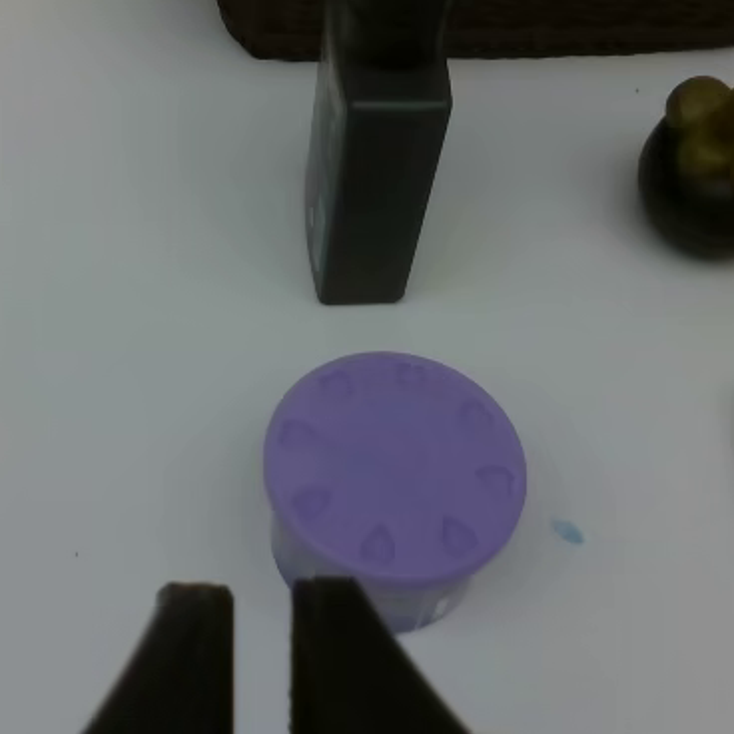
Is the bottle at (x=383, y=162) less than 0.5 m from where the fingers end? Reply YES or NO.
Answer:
YES
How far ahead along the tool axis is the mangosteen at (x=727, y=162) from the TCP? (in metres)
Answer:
Approximately 0.313 m
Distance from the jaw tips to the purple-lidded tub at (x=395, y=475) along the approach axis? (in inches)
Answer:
Approximately 7.9 in
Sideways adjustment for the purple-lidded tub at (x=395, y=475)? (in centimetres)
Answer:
Right: 4.5 cm
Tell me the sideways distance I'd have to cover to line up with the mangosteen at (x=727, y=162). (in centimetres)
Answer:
Right: 17.3 cm
